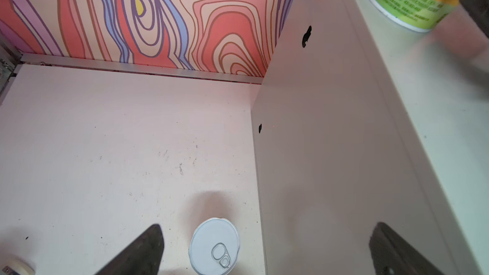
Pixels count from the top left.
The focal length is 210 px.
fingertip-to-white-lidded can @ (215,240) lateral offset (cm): left by 7.4
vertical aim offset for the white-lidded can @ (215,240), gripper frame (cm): down by 20.6
